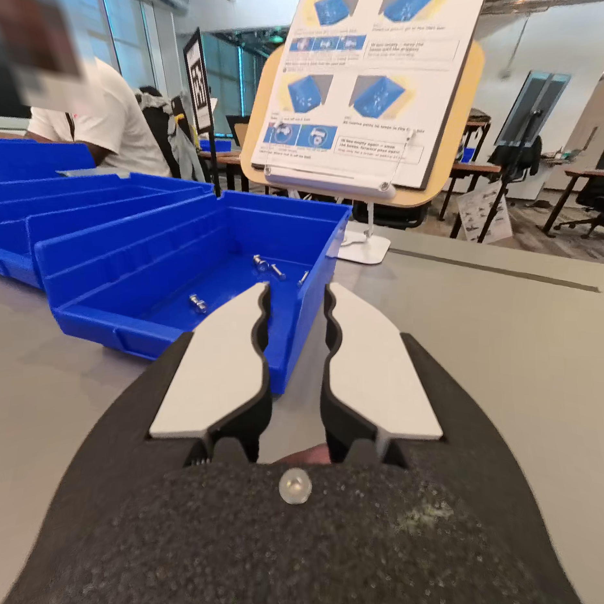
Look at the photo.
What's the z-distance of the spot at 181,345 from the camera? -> 0.086 m
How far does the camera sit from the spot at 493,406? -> 0.222 m
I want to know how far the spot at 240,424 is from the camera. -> 0.067 m
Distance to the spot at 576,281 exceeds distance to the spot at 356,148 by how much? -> 0.061 m
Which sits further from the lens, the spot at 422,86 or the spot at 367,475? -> The spot at 422,86
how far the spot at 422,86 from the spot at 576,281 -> 0.416 m
